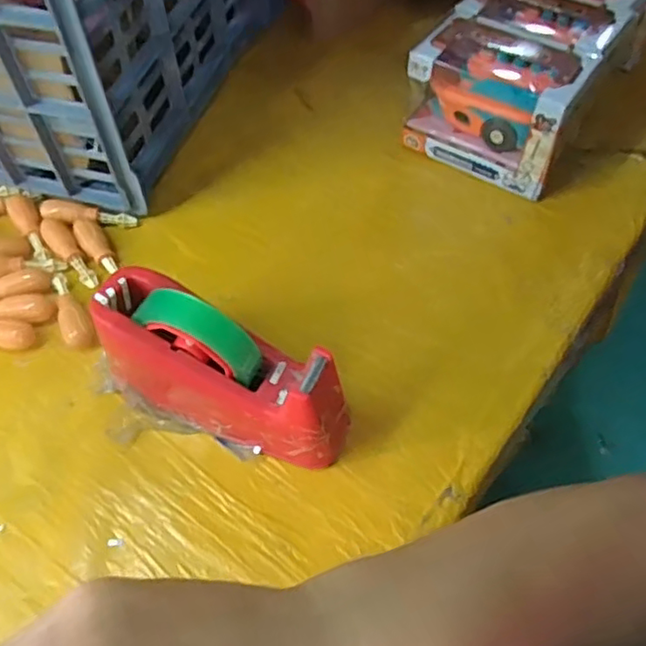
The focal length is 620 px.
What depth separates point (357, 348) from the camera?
1.824ft

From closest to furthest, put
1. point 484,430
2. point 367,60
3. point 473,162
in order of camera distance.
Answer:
point 484,430, point 473,162, point 367,60

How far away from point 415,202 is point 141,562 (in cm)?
42.9

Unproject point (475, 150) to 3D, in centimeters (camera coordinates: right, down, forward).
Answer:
(16.5, -18.7, 66.7)

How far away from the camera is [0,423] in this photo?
20.20 inches

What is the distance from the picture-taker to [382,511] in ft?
1.54

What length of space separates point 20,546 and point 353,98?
0.60 metres

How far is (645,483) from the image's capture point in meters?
0.29

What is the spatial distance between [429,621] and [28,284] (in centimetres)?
49.6

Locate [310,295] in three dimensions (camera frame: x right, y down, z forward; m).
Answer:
(-0.012, -0.026, 0.587)

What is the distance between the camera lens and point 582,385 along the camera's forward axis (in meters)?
1.26

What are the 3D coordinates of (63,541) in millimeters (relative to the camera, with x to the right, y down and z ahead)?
(-192, 162, 457)

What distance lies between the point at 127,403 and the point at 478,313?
32.2 centimetres

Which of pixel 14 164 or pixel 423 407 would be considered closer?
pixel 423 407

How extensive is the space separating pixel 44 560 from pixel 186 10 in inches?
21.30

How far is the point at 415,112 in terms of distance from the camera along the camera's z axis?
716mm

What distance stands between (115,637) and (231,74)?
729mm

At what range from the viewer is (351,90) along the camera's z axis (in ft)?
2.51

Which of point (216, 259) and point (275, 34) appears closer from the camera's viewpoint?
point (216, 259)

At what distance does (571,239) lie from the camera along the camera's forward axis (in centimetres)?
62.4

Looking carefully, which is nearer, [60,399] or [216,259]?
[60,399]

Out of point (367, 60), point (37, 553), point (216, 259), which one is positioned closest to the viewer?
point (37, 553)

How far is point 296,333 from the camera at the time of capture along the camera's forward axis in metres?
0.56
